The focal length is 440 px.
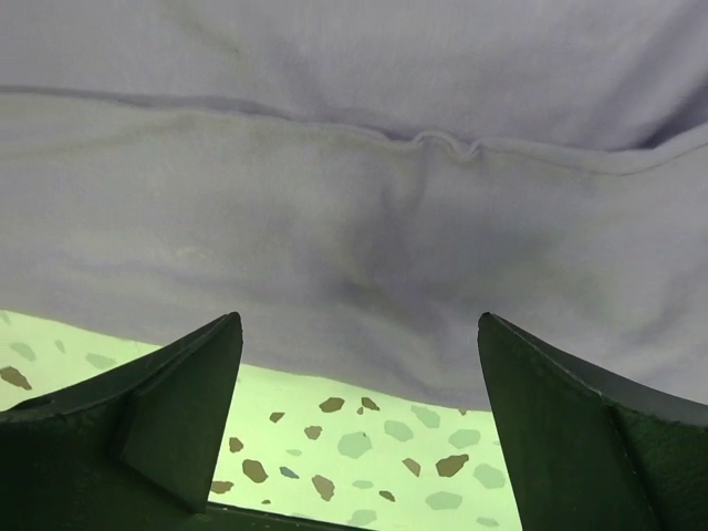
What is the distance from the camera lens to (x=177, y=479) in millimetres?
98

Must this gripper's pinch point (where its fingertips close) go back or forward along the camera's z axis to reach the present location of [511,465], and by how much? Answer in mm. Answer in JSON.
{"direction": "back", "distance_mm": 32}

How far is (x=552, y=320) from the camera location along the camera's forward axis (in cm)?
17.3

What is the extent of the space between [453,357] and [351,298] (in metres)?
0.05

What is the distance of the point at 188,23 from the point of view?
147 millimetres

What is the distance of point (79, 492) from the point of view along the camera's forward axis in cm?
6.5

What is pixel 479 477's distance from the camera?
217mm

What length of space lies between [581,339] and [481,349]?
0.06 meters

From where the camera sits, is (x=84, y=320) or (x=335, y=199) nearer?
(x=335, y=199)

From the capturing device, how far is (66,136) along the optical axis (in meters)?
0.17

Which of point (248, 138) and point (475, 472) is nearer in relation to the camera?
point (248, 138)

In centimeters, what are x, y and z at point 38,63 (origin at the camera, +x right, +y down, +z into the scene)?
(-12.3, -7.9, 16.3)

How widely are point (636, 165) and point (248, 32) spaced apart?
0.451ft

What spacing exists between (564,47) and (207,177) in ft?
0.44

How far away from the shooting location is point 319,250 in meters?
0.18

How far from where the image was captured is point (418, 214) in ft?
0.54

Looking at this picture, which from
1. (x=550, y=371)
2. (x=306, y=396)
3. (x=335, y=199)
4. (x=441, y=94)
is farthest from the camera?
(x=306, y=396)

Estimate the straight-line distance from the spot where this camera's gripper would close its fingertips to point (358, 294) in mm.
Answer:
35

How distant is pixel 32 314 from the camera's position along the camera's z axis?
0.728ft

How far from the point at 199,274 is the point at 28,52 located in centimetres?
10.4

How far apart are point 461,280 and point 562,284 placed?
3.8 centimetres

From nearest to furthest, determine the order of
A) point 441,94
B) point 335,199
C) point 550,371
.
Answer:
point 550,371 < point 441,94 < point 335,199

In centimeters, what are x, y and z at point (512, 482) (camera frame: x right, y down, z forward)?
(4.0, 5.7, 11.6)

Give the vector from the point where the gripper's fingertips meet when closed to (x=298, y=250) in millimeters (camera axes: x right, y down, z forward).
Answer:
(-25, -27, 30)

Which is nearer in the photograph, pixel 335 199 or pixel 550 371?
pixel 550 371

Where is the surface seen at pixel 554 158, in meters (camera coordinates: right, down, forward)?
(0.065, -0.039, 0.147)

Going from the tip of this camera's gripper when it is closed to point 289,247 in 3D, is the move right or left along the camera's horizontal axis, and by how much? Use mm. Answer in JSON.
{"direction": "left", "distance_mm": 29}
